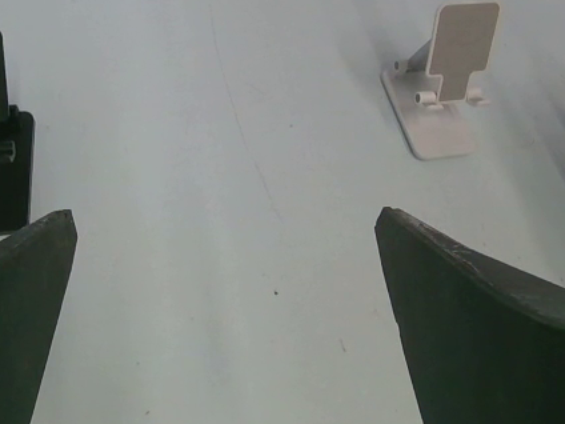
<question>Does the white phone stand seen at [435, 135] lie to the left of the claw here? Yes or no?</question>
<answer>No</answer>
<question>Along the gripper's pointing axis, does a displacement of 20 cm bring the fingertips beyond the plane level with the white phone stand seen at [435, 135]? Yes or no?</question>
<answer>No</answer>
